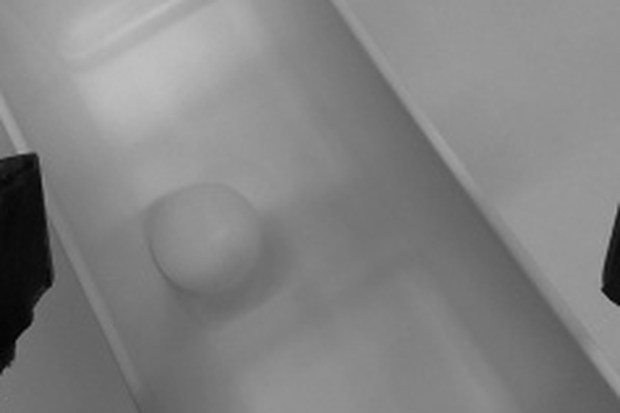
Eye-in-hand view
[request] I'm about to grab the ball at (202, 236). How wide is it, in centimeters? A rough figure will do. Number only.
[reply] 4
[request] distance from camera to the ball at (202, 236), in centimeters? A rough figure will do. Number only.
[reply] 22
